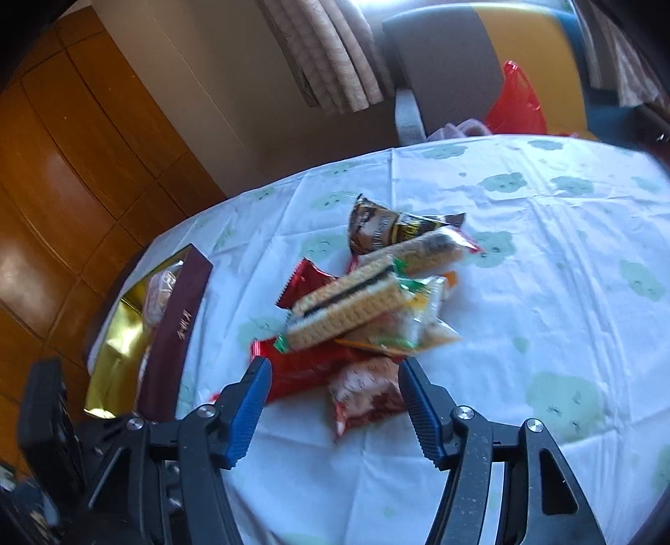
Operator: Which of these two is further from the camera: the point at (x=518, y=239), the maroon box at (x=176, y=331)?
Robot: The maroon box at (x=176, y=331).
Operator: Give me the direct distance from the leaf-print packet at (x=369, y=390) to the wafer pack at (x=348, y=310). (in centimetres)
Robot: Somewhere around 5.2 centimetres.
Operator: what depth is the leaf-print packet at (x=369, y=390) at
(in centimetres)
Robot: It's 14.6 centimetres away.
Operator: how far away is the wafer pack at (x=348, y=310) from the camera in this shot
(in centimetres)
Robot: Close to 16.6 centimetres.
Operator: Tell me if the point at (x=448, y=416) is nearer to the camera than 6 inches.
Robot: Yes.
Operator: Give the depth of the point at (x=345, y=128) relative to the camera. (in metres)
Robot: Roughly 1.162 metres from the viewpoint.
